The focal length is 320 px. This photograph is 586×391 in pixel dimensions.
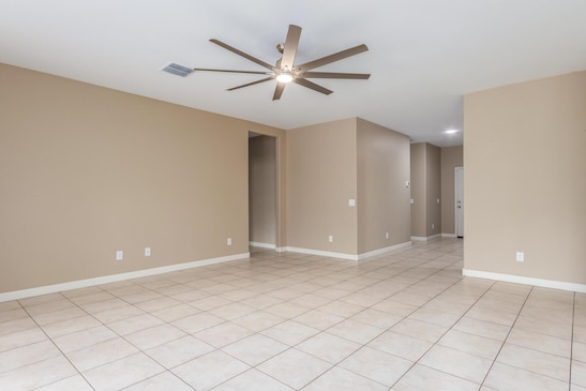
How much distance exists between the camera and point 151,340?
2.55 m

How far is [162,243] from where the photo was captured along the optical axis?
193 inches

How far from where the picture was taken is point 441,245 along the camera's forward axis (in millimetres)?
7599

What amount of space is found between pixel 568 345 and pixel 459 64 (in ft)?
9.45

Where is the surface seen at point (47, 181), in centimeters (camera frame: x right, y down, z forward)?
(-297, -17, 383)

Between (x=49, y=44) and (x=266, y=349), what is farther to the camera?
(x=49, y=44)

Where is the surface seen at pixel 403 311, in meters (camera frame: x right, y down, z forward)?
(1.10, 1.16, 3.22)

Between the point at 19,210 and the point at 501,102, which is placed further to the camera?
the point at 501,102

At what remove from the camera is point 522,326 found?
285 centimetres

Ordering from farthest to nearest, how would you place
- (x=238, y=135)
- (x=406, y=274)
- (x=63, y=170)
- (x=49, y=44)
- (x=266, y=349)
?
(x=238, y=135), (x=406, y=274), (x=63, y=170), (x=49, y=44), (x=266, y=349)

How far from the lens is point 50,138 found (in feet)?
12.7

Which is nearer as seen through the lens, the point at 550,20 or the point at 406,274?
the point at 550,20

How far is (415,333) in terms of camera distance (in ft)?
8.76

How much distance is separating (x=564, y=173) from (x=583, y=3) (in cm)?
221

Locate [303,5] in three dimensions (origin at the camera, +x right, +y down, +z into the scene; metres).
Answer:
(0.08, -1.48, 2.49)

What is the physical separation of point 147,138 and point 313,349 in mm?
3865

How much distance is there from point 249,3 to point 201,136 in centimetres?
323

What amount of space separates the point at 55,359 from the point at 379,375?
2.24 m

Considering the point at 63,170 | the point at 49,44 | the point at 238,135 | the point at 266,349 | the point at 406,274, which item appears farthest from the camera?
the point at 238,135

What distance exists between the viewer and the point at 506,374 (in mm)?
2060

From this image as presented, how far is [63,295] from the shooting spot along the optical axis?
3.76 m

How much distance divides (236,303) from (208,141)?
3.07 m

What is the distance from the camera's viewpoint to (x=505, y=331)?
2.73 metres
